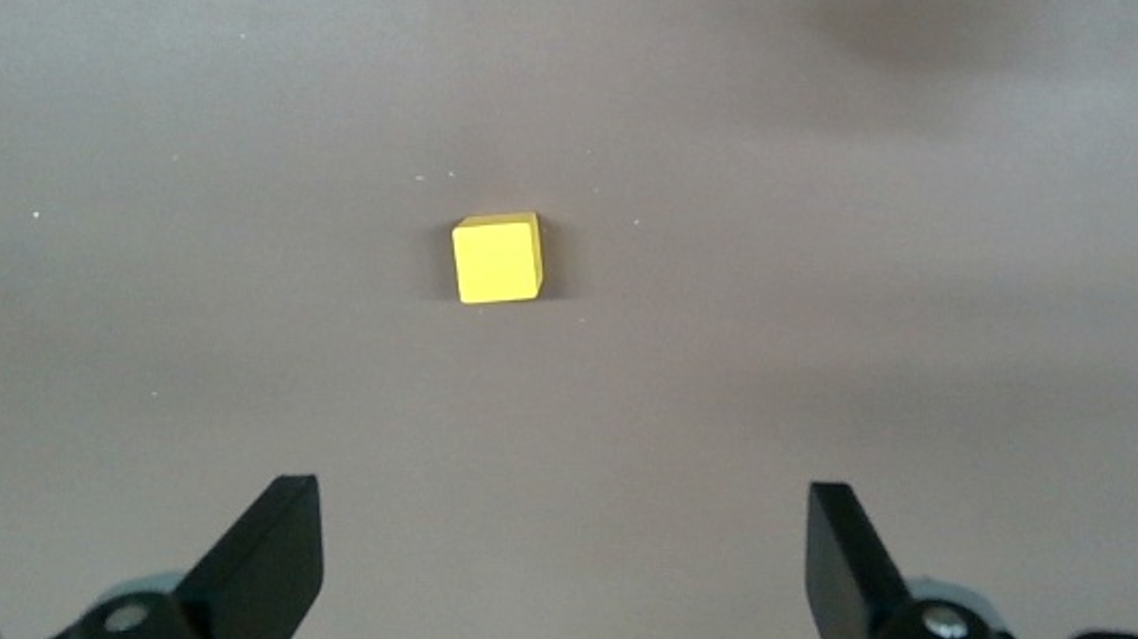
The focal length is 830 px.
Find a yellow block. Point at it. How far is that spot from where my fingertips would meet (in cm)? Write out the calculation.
Where the fingertips would meet: at (572, 502), depth ≈ 16.4 cm
Yellow block: at (500, 266), depth ≈ 52.5 cm
Forward = object depth − fingertip depth = 52.5 − 16.4 = 36.1 cm
Right of the fingertips ≈ -6.9 cm
Down from the fingertips ≈ -1.8 cm
Straight-line distance = √(forward² + right² + down²) = √(36.1² + (-6.9)² + (-1.8)²) = 36.8 cm
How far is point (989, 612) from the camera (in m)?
0.62
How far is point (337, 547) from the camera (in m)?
0.60
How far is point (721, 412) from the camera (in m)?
0.59
